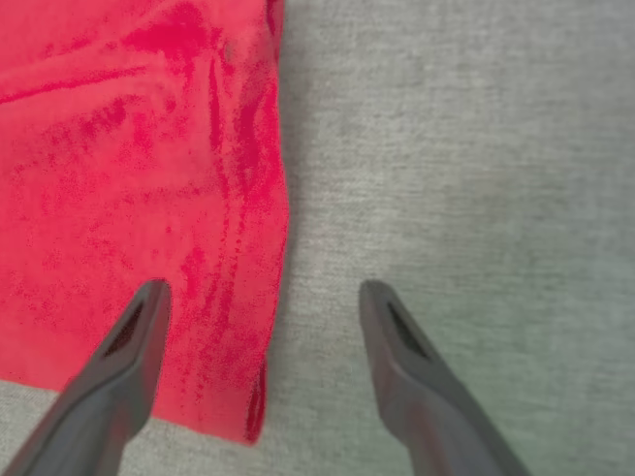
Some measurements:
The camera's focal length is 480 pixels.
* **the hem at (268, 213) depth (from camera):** 12.7cm
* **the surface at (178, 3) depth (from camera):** 13.4cm
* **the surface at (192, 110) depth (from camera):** 13.2cm
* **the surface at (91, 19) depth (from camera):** 14.4cm
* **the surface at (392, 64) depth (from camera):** 12.7cm
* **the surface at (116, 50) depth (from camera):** 13.8cm
